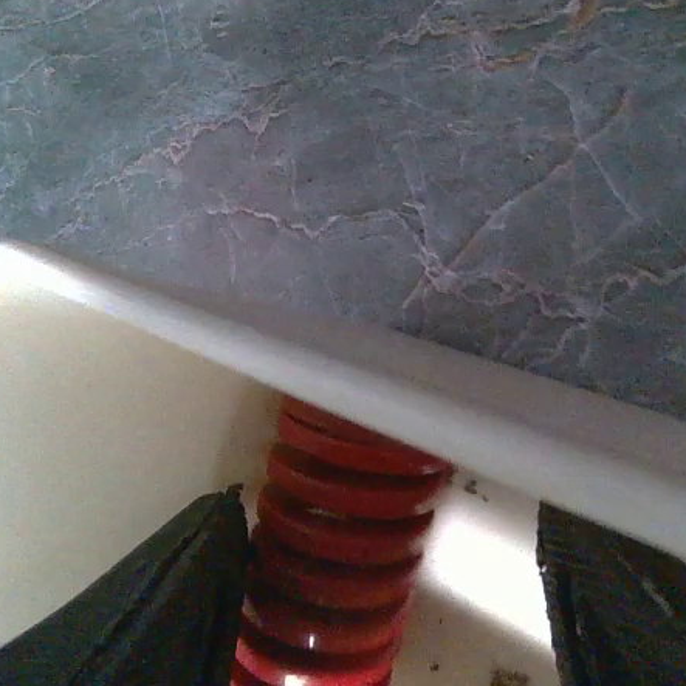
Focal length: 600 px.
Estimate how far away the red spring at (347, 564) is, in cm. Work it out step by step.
Actual size ~ 2.6 cm
Edges: (253, 539), (413, 582)
Apparent size = sqrt((413 - 253)**2 + (582 - 539)**2) = 166 px
Distance = focal length * actual size / apparent size = 600 * 2.6 / 166 = 9.4 cm
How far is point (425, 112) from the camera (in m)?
0.112
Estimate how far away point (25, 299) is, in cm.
6.9
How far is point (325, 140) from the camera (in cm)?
12.1
